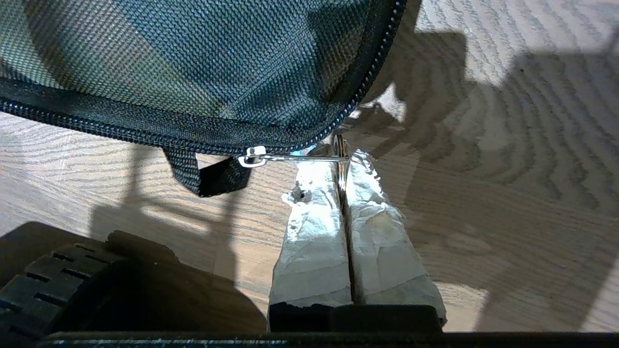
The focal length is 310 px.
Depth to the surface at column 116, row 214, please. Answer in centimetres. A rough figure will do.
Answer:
Approx. 34 centimetres.
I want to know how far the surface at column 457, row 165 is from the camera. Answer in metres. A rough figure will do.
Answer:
Approx. 0.26 metres.
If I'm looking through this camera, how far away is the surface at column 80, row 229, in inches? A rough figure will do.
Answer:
Approx. 14 inches.
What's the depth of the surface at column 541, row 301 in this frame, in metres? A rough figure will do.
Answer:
Approx. 0.29 metres.
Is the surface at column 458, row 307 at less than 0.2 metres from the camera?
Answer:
No.
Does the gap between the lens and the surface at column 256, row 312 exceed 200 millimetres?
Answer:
Yes.
